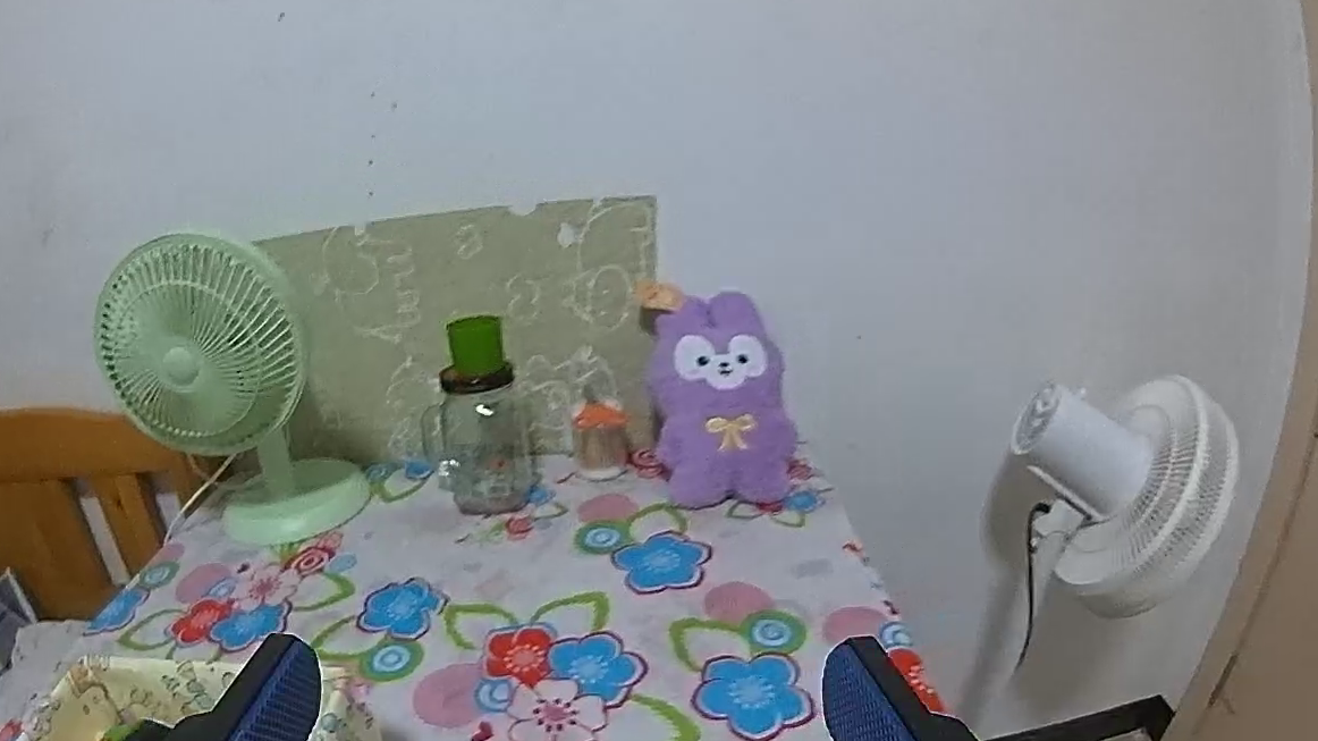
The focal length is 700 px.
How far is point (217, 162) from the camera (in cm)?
69.2
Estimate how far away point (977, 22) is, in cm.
57.8
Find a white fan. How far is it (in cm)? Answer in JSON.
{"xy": [1145, 478], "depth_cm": 56.9}
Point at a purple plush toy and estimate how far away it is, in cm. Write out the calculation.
Pixel: (717, 365)
Endpoints: (659, 408), (781, 393)
Size in the image = √((781 - 659)² + (408 - 393)²) = 123 px
Actual size ≈ 12.3 cm
Depth = focal length · actual size / size in the image = 700 · 12.3 / 123 = 70.0 cm
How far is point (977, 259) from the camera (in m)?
0.698
